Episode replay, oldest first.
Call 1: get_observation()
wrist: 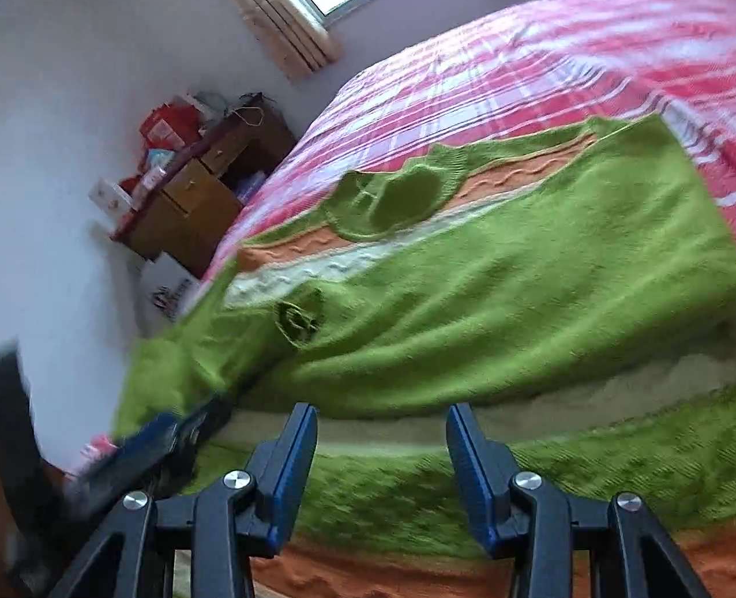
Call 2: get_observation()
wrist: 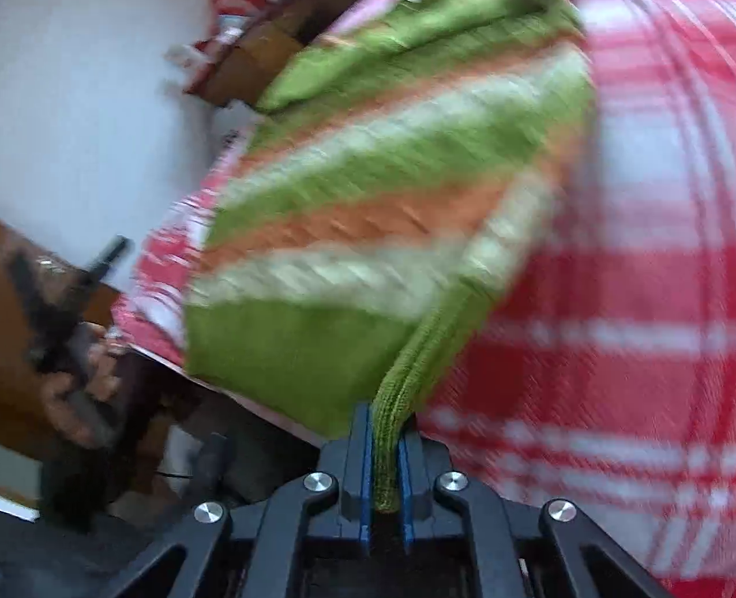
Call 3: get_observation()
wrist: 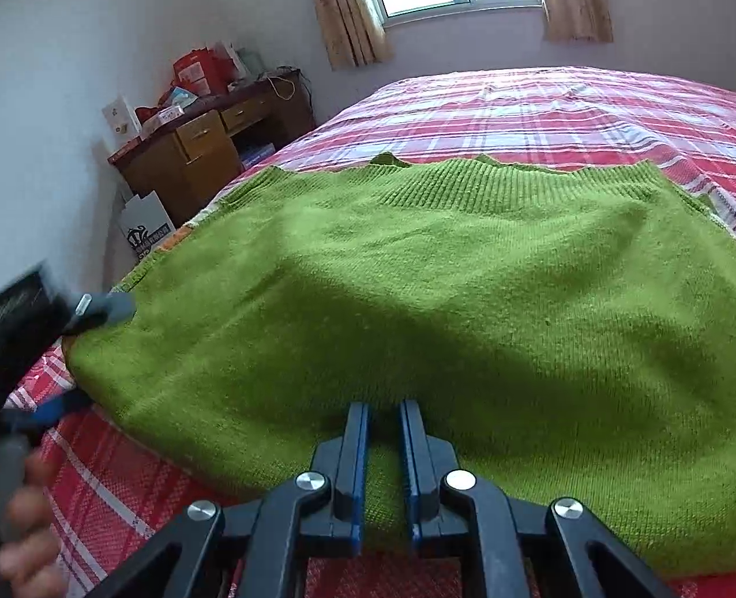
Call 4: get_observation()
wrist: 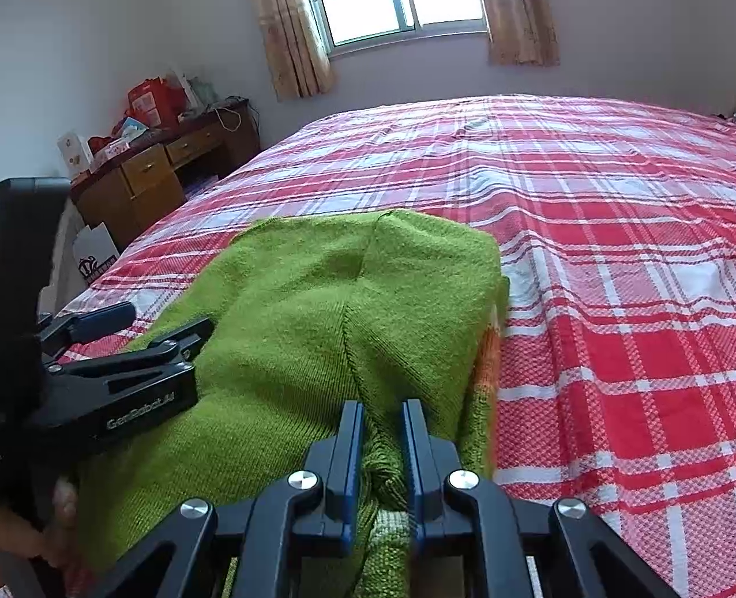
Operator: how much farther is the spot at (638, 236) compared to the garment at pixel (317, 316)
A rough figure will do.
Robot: 63 millimetres.
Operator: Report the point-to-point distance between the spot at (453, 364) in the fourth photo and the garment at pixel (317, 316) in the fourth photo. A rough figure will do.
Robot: 63 millimetres.
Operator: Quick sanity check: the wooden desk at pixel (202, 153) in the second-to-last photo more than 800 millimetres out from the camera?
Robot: Yes.
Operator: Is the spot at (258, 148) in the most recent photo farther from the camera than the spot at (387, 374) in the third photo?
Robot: Yes.
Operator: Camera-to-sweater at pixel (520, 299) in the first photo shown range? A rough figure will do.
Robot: 143 millimetres.
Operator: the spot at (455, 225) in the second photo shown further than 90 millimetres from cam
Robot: Yes.
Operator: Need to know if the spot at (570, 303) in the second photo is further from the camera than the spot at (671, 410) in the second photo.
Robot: Yes.
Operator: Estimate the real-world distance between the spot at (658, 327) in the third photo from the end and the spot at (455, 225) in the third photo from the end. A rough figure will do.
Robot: 103 millimetres.
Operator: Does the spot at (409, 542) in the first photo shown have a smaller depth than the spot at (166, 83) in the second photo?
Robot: Yes.
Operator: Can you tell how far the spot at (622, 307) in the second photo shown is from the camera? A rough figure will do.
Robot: 105 millimetres.
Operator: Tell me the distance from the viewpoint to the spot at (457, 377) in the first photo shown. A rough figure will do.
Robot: 138 millimetres.
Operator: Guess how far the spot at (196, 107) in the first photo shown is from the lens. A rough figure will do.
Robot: 1902 millimetres.
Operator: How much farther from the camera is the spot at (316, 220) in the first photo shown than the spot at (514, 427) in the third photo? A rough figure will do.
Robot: 238 millimetres.
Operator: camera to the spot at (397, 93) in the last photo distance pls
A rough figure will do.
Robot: 1827 millimetres.
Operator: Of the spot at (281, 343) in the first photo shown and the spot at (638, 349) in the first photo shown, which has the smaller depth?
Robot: The spot at (638, 349) in the first photo shown.
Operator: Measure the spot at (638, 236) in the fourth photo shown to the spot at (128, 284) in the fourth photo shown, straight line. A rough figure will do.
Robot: 520 millimetres.
